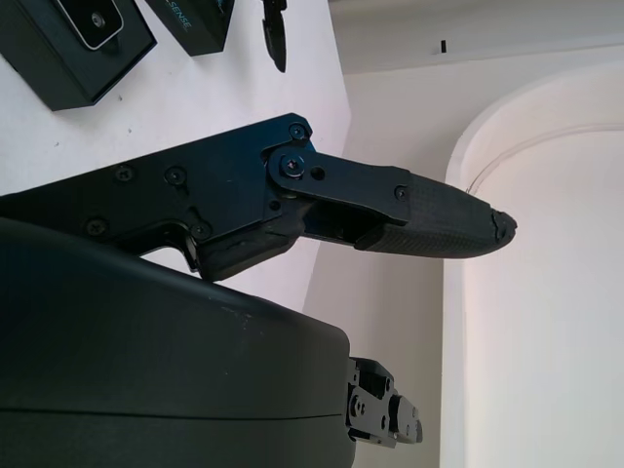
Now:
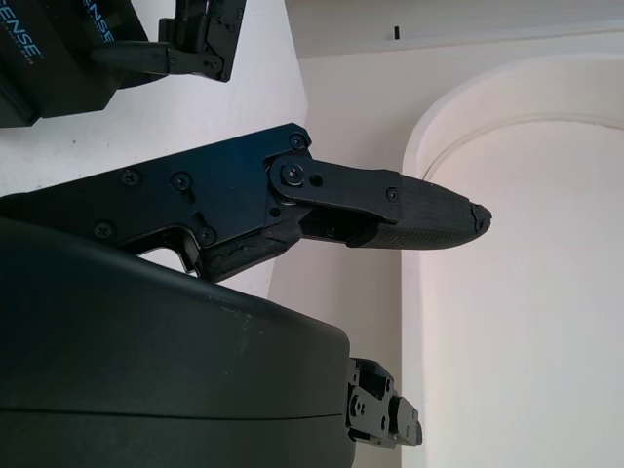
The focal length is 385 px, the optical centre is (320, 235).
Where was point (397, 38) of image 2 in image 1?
[443, 52]
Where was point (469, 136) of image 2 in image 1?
[518, 147]
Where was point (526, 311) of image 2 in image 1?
[579, 329]
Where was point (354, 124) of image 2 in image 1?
[398, 135]
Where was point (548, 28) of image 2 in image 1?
[608, 35]
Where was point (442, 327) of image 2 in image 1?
[485, 341]
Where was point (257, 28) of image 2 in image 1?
[303, 38]
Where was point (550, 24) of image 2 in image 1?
[610, 31]
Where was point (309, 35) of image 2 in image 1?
[356, 51]
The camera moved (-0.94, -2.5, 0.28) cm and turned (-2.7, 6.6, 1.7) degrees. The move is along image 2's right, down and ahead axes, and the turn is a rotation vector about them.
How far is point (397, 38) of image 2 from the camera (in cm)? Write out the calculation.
In image 1: (443, 52)
Lens distortion: small
Without the rotation = (443, 52) rotated by (2.7, -6.6, -1.7) degrees = (392, 32)
Parallax in y = 32 - 38 = -6 px, too small to triangulate
Depth by eye: about 141.5 cm
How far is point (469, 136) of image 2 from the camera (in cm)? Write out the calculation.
In image 1: (518, 147)
Lens distortion: small
Without the rotation = (518, 147) rotated by (2.7, -6.6, -1.7) degrees = (464, 128)
Parallax in y = 128 - 136 = -8 px, too small to triangulate
Depth by eye: about 106.8 cm
